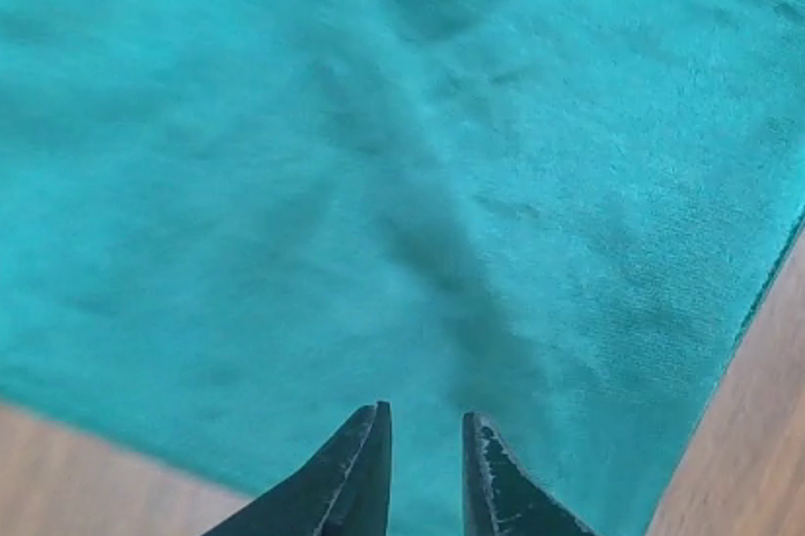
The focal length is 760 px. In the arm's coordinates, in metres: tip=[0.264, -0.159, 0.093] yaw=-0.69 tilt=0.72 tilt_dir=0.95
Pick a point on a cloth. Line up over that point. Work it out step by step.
Cloth: at (308, 121)
Where the gripper would land: (452, 351)
Offset right in the picture ≈ -0.041 m
Offset up in the picture ≈ 0.067 m
Picture right, in the arm's axes = (cos(yaw), sin(yaw)) = (cos(-0.69), sin(-0.69)) = (0.771, -0.637)
Picture up, in the arm's axes = (-sin(yaw), cos(yaw)) = (0.637, 0.771)
Move = offset right × picture right + offset up × picture up = -0.041 × (0.771, -0.637) + 0.067 × (0.637, 0.771) = (0.011, 0.078) m
Target = tip + move = (0.264, -0.159) + (0.011, 0.078) = (0.275, -0.081) m
Length of the move = √(0.011² + 0.078²) = 0.079 m
Lined up already (within 0.02 m)? 0.079 ≥ 0.02, so no
